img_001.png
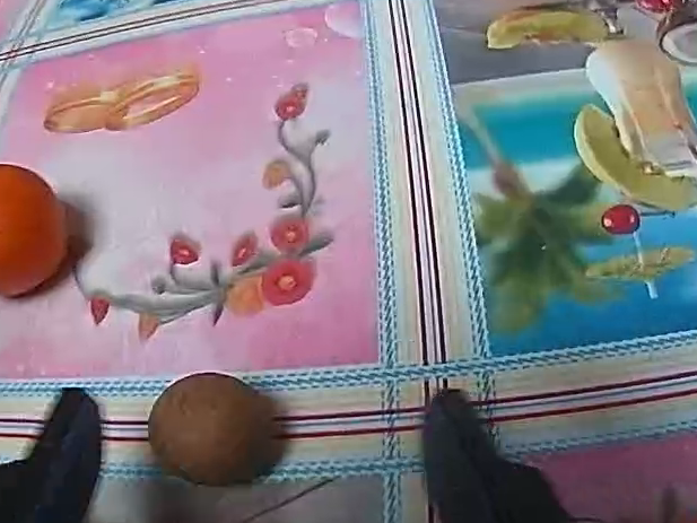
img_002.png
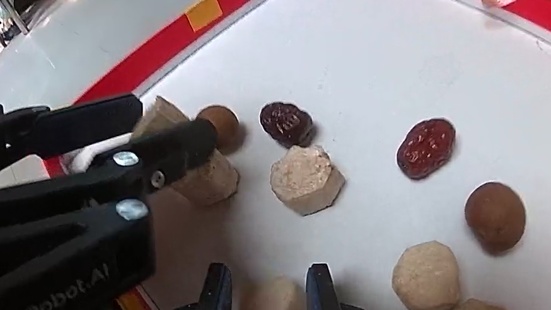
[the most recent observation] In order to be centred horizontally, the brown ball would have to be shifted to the left.
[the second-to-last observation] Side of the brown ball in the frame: left.
